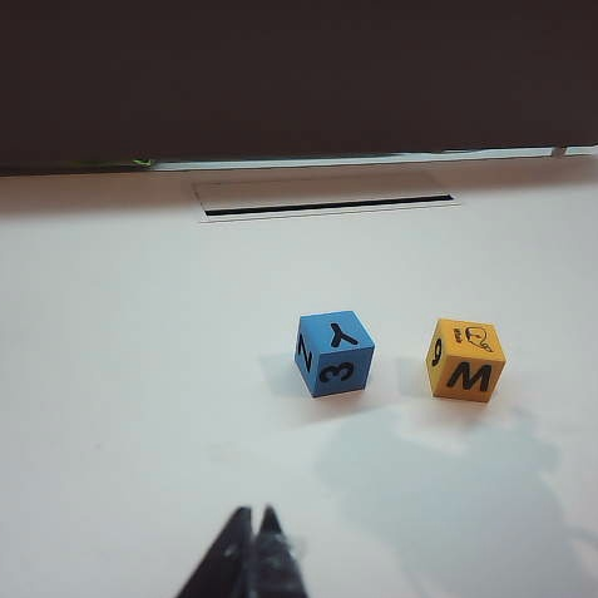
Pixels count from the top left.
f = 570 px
The yellow block located at x=464, y=359 less wide than 14 cm?
Options: No | Yes
=> Yes
The blue block located at x=335, y=355 to the yellow block located at x=464, y=359, how far?
Options: 5 cm | 11 cm
=> 11 cm
